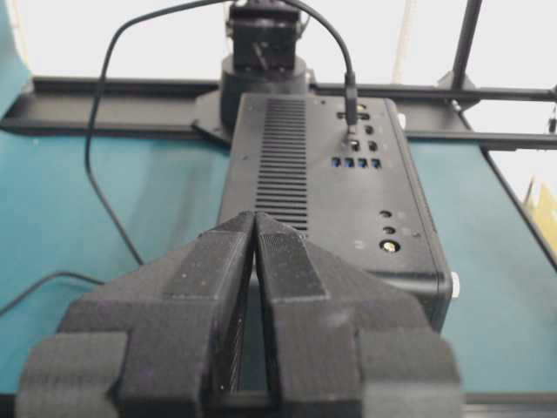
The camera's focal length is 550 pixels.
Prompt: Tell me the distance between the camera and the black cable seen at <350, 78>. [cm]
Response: Approx. 36.2 cm.

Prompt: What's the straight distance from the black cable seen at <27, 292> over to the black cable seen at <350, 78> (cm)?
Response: Approx. 35.7 cm.

